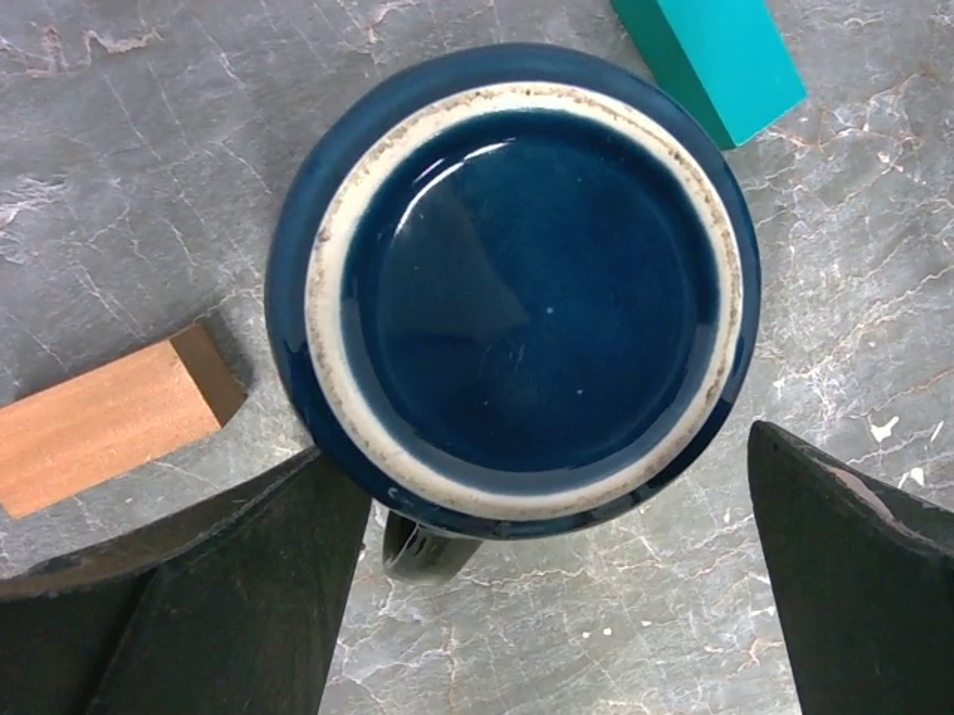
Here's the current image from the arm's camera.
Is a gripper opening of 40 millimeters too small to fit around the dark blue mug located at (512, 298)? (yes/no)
Yes
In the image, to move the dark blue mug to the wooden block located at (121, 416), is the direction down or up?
Down
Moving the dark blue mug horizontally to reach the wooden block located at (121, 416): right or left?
Left
